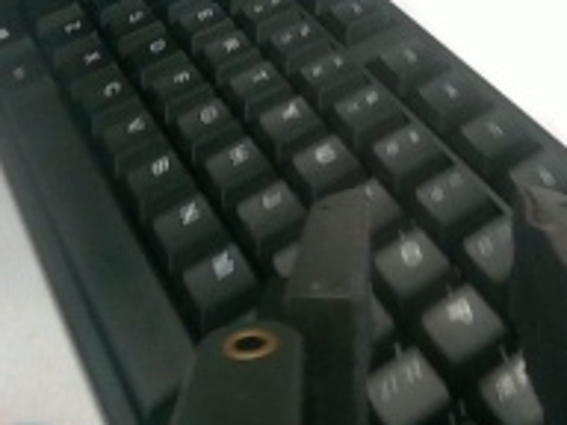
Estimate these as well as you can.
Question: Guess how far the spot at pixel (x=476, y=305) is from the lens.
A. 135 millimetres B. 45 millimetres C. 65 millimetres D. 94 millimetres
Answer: A

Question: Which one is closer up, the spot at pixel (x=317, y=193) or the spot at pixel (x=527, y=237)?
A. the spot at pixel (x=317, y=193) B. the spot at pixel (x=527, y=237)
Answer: B

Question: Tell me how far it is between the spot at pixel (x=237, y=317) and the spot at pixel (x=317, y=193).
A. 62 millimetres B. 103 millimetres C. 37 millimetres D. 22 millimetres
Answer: C

